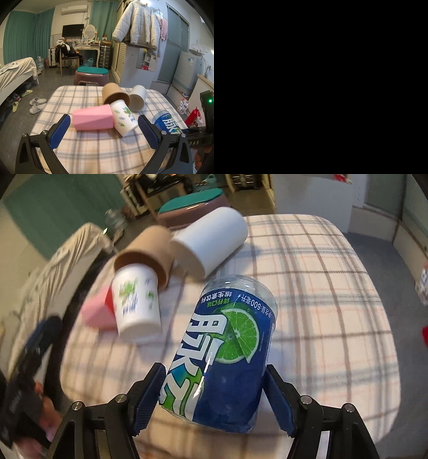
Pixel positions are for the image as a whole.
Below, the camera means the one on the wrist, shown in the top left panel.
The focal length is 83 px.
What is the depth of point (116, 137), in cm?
19.4
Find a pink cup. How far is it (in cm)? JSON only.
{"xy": [93, 118], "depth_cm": 18.3}
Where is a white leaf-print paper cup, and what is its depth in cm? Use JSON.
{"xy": [124, 118], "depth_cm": 18.5}
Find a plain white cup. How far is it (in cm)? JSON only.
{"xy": [137, 97], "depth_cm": 25.8}
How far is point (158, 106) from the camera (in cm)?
31.8
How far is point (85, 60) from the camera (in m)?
1.950
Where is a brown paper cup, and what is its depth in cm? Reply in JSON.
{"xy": [115, 93], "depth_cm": 22.8}
